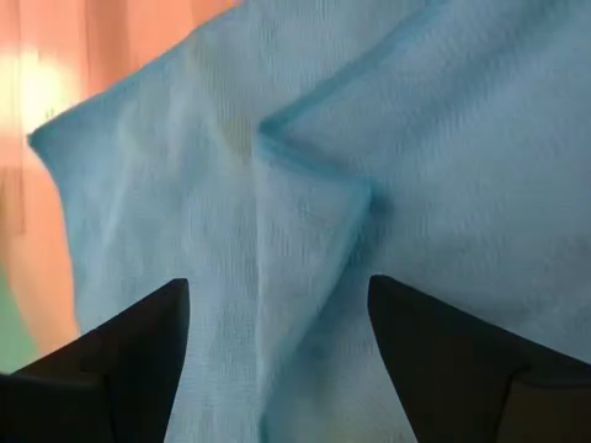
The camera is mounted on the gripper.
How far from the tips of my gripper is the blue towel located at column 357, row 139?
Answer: Something like 60 millimetres.
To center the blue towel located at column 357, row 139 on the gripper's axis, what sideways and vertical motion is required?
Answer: It's 29 millimetres right and 37 millimetres up.
